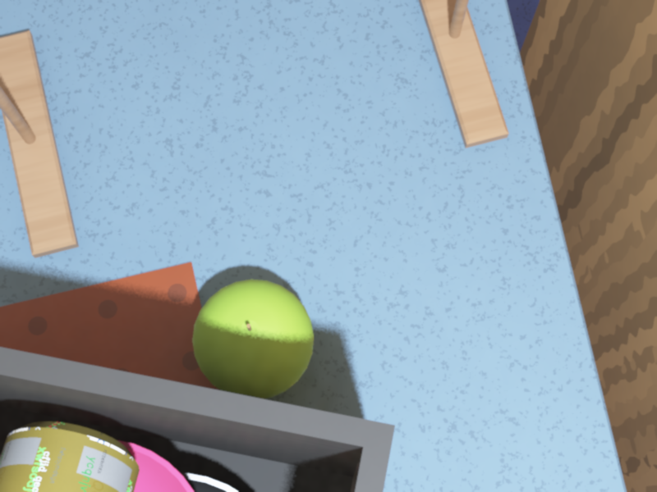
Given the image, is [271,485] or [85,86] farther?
[85,86]

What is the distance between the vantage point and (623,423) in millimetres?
1058

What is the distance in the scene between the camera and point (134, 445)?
0.632 metres

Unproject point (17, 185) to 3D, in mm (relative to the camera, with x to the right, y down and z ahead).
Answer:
(-209, -41, 770)

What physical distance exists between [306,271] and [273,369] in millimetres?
99

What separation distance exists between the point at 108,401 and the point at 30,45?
34.2cm

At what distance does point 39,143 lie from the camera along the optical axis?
0.776 meters

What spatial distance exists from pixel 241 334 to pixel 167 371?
0.289ft

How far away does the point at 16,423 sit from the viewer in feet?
2.408

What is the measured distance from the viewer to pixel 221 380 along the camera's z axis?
69.3cm

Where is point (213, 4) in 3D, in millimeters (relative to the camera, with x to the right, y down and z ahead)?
(-82, -172, 815)

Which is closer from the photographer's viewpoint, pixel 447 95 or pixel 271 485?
pixel 271 485

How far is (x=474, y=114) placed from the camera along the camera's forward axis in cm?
78.1

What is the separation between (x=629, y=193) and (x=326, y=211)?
28.5cm

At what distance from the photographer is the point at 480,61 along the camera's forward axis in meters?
0.791

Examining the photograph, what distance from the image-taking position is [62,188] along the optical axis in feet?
2.522

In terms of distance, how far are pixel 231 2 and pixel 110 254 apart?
20.1 centimetres

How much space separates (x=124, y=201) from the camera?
0.778m

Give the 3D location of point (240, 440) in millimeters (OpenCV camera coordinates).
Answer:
(-48, 106, 622)

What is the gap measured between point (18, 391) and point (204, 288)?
7.44 inches
